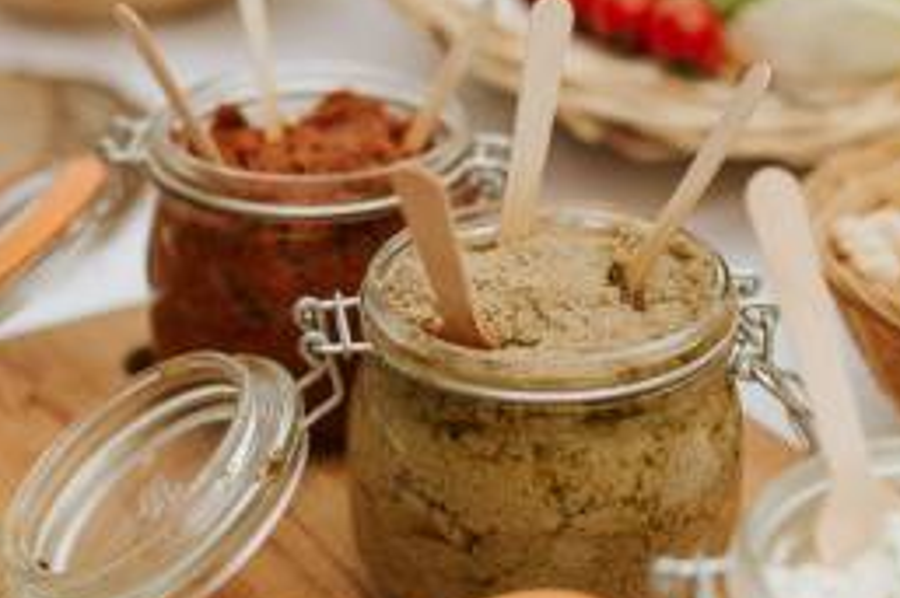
camera to the spot at pixel (807, 519) distance pls
In cm, please. Just the number.
Answer:
65.7
Need depth of the small glass jar located at (541, 445) from the camera. In cm, please. Just the number.
Answer:
72.2
Distance of the spot at pixel (572, 354) from the lens, in cm? Just the number.
Answer:
71.1
At what distance from the camera does the spot at pixel (208, 529) appear, in cm? Just the number.
Answer:
70.6
